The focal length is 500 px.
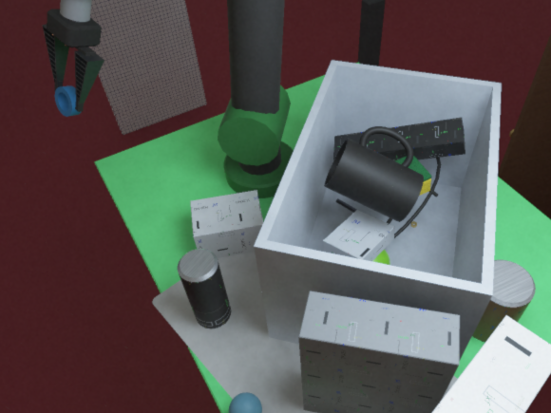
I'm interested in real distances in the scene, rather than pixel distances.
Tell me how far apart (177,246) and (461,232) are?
463 millimetres

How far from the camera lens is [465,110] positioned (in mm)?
777

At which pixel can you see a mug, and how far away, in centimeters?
(376, 176), 65.2 centimeters

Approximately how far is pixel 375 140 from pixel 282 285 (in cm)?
30.8

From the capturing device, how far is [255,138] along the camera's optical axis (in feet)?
2.681

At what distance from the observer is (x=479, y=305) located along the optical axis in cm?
52.1

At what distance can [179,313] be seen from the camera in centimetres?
76.8

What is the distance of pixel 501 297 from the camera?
0.622m

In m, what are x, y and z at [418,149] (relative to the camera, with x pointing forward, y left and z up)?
(0.758, -0.218, 0.087)

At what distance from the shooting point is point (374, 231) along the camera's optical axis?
720 millimetres

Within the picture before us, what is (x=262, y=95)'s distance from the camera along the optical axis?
2.552 feet

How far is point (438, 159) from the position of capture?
0.783 meters

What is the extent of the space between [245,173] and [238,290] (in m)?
0.225

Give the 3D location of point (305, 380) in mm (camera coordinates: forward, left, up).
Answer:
(578, -35, -202)

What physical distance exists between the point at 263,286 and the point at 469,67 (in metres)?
2.376
